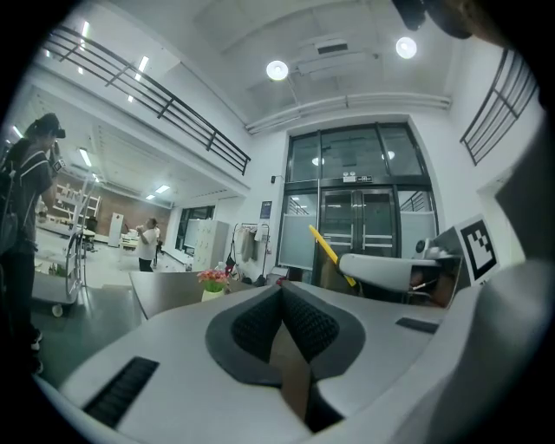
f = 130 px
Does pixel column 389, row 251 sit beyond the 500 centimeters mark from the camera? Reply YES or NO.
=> NO
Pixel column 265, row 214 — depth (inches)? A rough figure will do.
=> 126 inches or so.
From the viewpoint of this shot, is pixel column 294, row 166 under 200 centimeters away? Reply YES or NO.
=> NO
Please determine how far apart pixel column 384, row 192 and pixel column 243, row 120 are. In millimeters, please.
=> About 4509 millimeters.
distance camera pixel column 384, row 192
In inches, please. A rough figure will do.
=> It's roughly 97 inches from the lens.
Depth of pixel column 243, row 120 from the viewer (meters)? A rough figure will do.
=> 3.54 meters.
